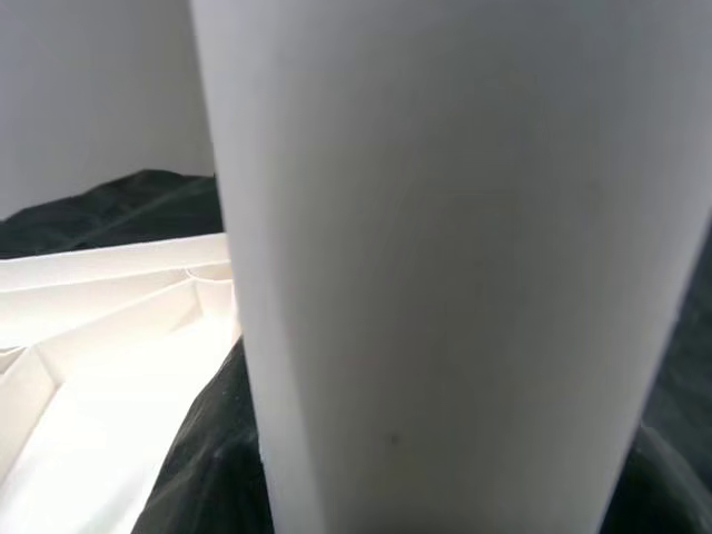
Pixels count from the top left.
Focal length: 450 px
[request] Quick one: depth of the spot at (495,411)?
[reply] 5.4 cm.
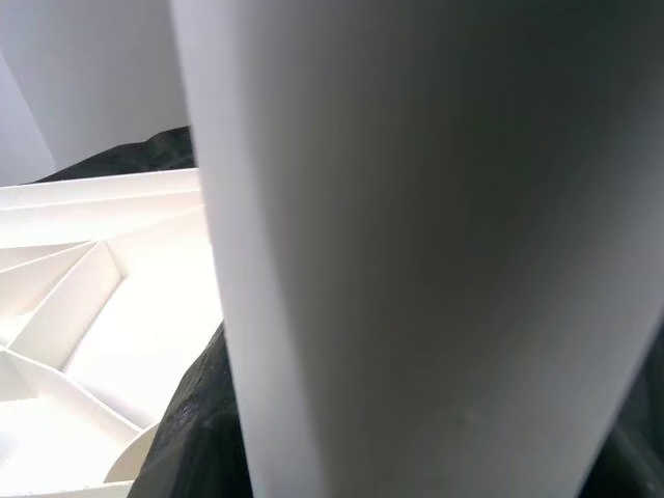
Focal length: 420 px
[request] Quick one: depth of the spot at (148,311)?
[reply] 28.8 cm.
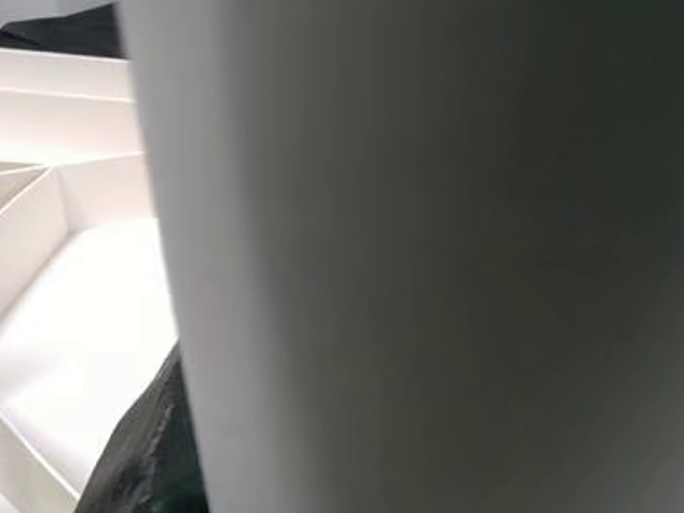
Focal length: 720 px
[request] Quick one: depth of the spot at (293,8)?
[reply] 4.6 cm.
